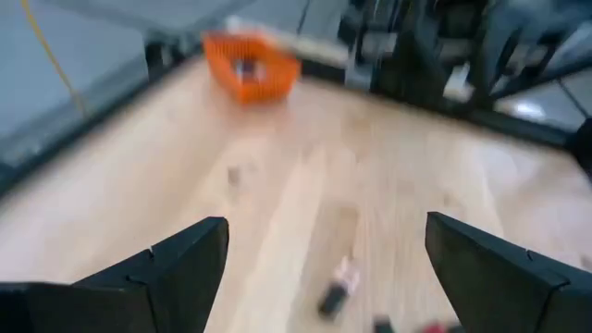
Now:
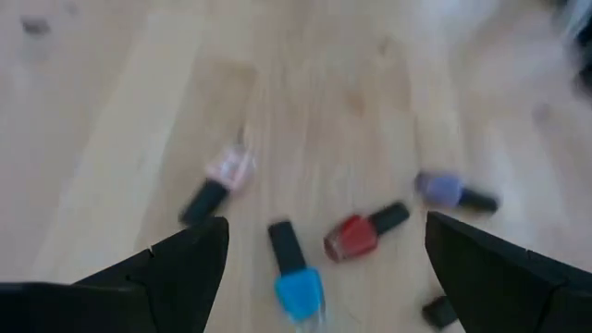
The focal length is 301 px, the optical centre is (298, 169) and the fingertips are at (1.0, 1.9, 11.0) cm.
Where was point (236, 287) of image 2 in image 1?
out of view
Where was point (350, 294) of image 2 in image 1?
out of view
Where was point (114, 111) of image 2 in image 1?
[274, 232]
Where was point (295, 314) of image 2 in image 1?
out of view
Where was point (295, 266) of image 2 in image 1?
out of view
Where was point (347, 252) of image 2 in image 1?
out of view
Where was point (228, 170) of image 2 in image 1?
[345, 277]
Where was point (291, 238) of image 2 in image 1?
out of view
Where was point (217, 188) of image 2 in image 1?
[338, 289]
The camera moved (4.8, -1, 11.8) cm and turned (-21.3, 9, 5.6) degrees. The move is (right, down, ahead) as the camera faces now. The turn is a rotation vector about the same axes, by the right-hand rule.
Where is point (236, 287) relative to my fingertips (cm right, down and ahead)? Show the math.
In image 1: out of view, so can't triangulate
Estimated depth ≈ 17.1 cm
Right of the camera = (x − centre x) × depth / focal length = (236 − 298) × 17.1 / 301 = -3.5 cm
Down from the camera = (y − centre y) × depth / focal length = (287 − 169) × 17.1 / 301 = 6.7 cm
From the fingertips = (right, down, depth) − fingertips = (-3.5, 6.7, 17.1) − (1.0, 1.9, 11.0) = (-4.5, 4.8, 6.1) cm
Would the fingertips close on that exact spot? no
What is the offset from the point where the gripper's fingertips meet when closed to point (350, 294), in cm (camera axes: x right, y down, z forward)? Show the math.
In image 1: out of view, so can't triangulate
Estimated depth ≈ 18.3 cm
Right of the camera = (x − centre x) × depth / focal length = (350 − 298) × 18.3 / 301 = 3.2 cm
Down from the camera = (y − centre y) × depth / focal length = (294 − 169) × 18.3 / 301 = 7.6 cm
From the fingertips = (right, down, depth) − fingertips = (3.2, 7.6, 18.3) − (1.0, 1.9, 11.0) = (2.2, 5.7, 7.3) cm
Would the fingertips close on that exact spot? no
